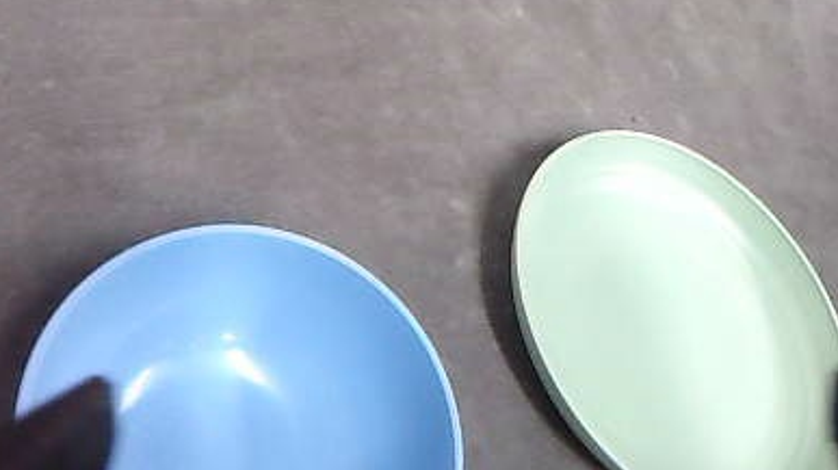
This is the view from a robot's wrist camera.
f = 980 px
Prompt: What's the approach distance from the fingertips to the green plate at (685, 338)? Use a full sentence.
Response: Looking down the gripper's axis, the fingertips are behind the green plate at (685, 338) by 31.3 cm.

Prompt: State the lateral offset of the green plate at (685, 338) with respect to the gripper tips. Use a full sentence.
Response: Taken left-right from the claw, the green plate at (685, 338) is located 10.0 cm right.

